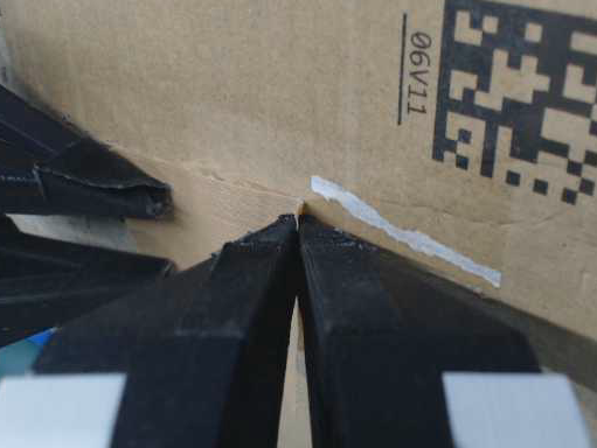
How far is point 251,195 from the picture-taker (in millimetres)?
169

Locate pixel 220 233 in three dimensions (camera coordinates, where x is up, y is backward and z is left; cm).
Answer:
(-0.2, -17.9, 1.9)

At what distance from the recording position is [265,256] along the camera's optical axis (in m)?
0.12

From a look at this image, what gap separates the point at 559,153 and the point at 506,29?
0.02 metres

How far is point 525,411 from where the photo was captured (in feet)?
0.22

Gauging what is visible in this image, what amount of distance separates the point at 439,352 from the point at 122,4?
0.11m

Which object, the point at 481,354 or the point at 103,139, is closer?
the point at 481,354

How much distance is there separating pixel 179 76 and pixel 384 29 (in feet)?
0.18

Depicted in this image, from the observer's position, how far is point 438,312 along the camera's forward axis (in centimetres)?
8.6

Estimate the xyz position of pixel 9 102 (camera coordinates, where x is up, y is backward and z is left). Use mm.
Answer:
(30, -180, 70)

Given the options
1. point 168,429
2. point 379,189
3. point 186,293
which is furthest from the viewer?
point 379,189

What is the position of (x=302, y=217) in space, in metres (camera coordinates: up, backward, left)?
(0.001, -0.163, -0.001)

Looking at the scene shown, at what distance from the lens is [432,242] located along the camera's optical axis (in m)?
0.14

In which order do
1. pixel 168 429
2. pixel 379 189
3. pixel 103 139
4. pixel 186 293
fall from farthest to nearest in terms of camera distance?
pixel 103 139 → pixel 379 189 → pixel 186 293 → pixel 168 429

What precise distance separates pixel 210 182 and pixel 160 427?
0.11m

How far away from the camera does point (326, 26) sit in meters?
0.12

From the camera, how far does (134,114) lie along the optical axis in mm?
169

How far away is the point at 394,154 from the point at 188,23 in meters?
0.05

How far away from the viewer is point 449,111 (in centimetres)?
11.3

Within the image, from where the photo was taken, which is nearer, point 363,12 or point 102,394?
point 102,394

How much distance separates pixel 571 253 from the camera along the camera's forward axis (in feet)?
0.36

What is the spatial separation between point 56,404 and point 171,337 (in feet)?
0.04
